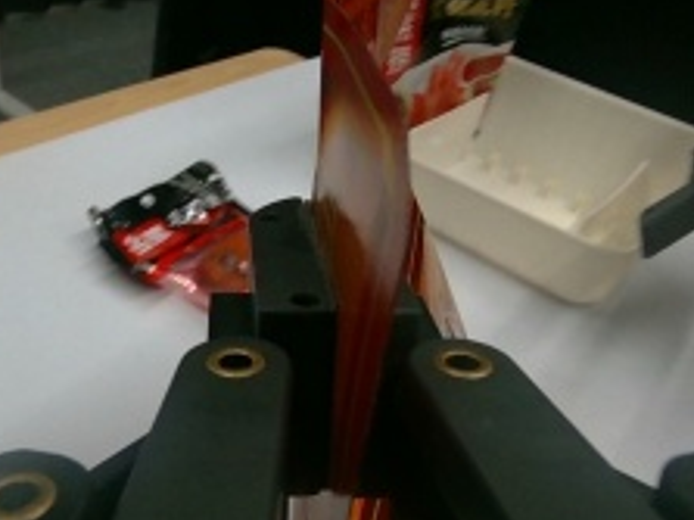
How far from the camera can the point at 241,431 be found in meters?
0.064

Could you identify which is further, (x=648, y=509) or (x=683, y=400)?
(x=683, y=400)

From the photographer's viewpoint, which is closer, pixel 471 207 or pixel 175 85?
pixel 471 207

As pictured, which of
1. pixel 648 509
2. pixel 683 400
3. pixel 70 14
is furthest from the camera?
pixel 70 14

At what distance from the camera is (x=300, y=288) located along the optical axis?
0.294ft

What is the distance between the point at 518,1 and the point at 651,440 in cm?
31.6

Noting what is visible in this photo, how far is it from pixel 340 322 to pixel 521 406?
0.080 feet

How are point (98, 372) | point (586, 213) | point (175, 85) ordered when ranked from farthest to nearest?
point (175, 85)
point (586, 213)
point (98, 372)

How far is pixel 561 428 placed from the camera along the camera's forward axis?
0.068 m

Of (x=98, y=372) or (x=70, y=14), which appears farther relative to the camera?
(x=70, y=14)

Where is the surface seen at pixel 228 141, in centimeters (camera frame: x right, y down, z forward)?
(-9.8, -9.6, 54.6)

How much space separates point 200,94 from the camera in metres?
0.603

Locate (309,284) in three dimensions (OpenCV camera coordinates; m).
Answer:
(-0.005, 0.003, 0.090)

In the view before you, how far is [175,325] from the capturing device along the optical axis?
362 millimetres

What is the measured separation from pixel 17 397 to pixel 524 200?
40.5cm

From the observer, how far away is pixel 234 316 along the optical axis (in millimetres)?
95

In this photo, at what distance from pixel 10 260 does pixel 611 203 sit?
15.43 inches

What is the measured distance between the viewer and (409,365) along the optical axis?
0.079 metres

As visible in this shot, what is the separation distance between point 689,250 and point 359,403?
54.9 centimetres

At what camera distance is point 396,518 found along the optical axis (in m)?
0.087

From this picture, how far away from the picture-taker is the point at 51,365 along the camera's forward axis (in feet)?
1.046

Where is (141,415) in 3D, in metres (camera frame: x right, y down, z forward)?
(-0.098, 0.074, 0.309)

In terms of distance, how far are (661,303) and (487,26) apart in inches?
9.11
